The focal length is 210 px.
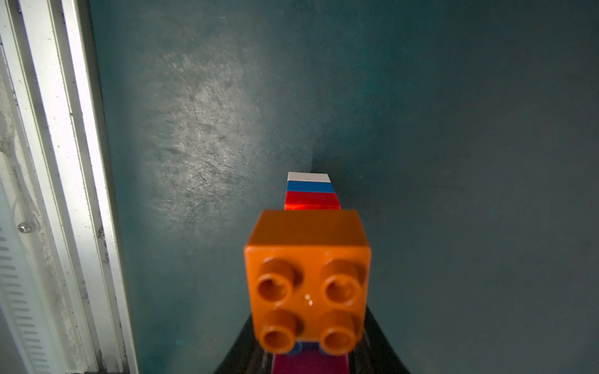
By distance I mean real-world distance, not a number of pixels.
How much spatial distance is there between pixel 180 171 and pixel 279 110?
114mm

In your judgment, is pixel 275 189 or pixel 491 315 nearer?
pixel 275 189

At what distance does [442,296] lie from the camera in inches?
10.66

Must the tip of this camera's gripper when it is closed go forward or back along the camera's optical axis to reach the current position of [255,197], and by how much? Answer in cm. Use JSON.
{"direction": "forward", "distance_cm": 12.4}

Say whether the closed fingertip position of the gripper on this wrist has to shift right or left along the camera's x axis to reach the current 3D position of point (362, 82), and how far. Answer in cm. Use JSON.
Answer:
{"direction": "right", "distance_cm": 5.5}

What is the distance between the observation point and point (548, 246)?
0.255 m

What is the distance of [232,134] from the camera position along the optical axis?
200mm

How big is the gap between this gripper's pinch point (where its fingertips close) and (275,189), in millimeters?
134

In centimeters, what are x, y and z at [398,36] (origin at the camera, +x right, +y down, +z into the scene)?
(8.4, -11.9, 18.2)

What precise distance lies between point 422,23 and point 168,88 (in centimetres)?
22.7

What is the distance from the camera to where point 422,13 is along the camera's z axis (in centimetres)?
17.7

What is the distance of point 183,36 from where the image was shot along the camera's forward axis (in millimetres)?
175

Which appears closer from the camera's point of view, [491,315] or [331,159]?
[331,159]

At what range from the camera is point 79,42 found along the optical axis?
0.172 m

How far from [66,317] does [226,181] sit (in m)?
0.262

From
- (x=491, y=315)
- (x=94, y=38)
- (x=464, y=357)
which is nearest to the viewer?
(x=94, y=38)

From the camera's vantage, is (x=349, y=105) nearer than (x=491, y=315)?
Yes

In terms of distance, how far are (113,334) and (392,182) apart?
1.256 ft

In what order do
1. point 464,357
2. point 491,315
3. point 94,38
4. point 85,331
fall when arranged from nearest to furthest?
point 94,38 → point 85,331 → point 491,315 → point 464,357

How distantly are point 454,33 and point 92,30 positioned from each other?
30.7 centimetres

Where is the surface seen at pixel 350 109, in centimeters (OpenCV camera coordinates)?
(4.6, -6.6, 19.8)

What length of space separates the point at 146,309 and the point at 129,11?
291 mm

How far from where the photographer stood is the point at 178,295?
253 mm

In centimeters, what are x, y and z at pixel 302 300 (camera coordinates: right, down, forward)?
(0.0, 2.9, 5.6)

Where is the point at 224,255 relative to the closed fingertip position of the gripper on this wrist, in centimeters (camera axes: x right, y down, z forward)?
(-8.9, 2.5, 14.4)

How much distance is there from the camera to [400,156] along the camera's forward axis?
0.700 ft

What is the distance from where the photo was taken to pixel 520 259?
0.259 metres
